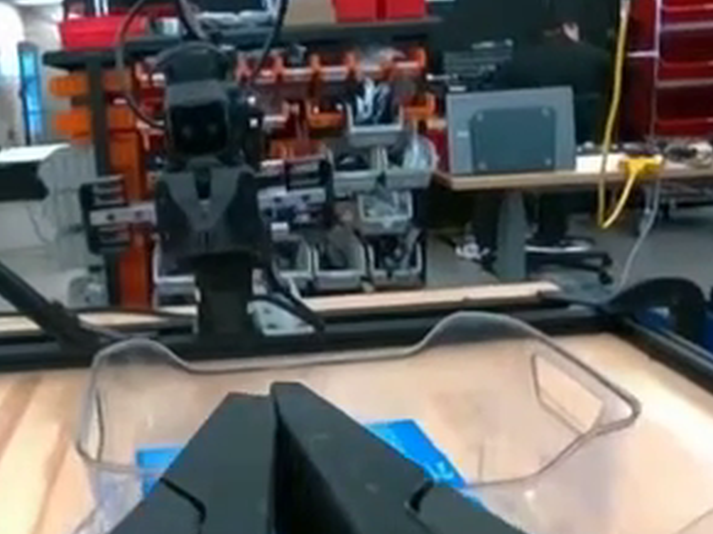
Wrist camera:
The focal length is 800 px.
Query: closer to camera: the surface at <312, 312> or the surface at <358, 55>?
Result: the surface at <312, 312>
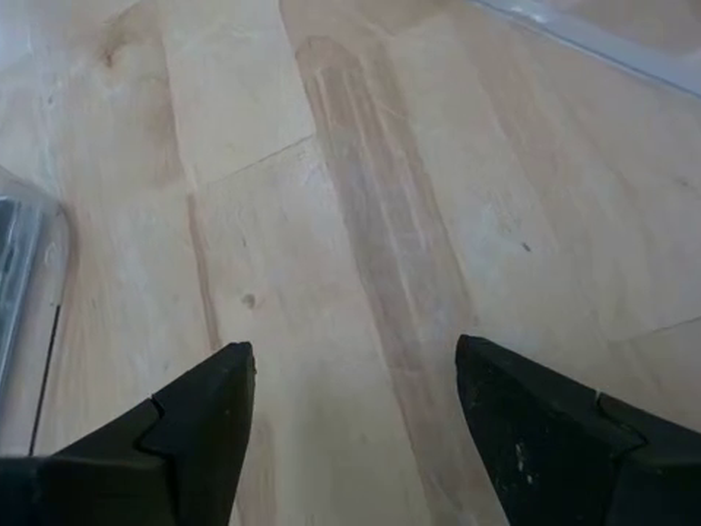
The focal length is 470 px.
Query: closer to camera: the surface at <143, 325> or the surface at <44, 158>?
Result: the surface at <143, 325>
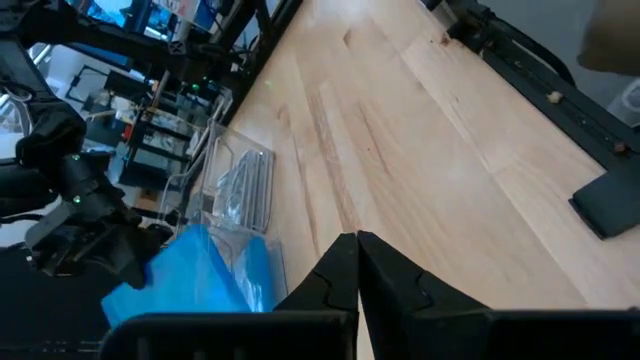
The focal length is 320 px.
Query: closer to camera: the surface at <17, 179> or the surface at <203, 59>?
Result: the surface at <17, 179>
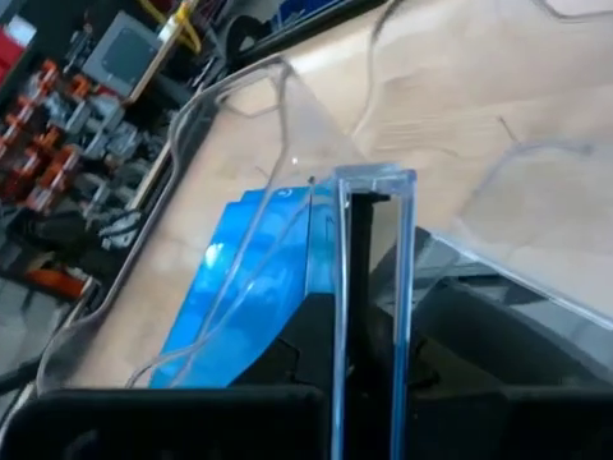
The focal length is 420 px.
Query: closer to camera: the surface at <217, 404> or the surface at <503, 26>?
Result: the surface at <217, 404>
